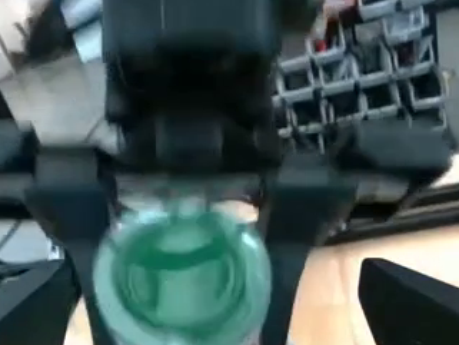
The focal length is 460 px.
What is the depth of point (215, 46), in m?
0.123
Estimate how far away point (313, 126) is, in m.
2.258
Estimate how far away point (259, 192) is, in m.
0.178
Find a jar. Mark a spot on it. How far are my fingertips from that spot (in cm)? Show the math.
Where the fingertips would meet: pixel (214, 276), depth ≈ 10.9 cm
Jar: pixel (179, 294), depth ≈ 11.7 cm
Ahead = object depth - fingertip depth = 11.7 - 10.9 = 0.8 cm
Right of the fingertips ≈ -0.8 cm
Down from the fingertips ≈ 0.6 cm
Total distance = √(ahead² + right² + down²) = √(0.8² + (-0.8)² + 0.6²) = 1.3 cm
